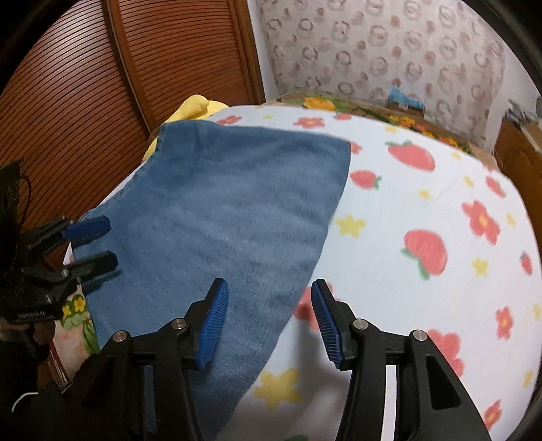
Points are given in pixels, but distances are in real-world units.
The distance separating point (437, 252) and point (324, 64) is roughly 82.4 inches.
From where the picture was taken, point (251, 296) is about 4.7 inches away.
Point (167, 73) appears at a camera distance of 24.2 inches.
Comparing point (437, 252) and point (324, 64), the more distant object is point (324, 64).
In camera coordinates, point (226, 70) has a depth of 35.2 inches.
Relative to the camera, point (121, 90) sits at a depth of 19.3 inches.
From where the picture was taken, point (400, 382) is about 2.0 inches away.
